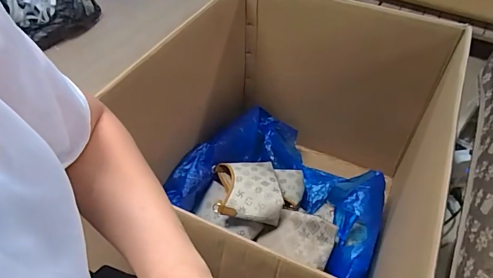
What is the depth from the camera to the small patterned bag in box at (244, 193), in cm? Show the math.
Opposite edges: (214, 204), (283, 204)
Actual size across the view ≈ 18.2 cm
Apparent size = 283 - 214 = 69 px
Focal length ≈ 370 px
Depth = focal length * actual size / apparent size = 370 * 18.2 / 69 = 97.6 cm
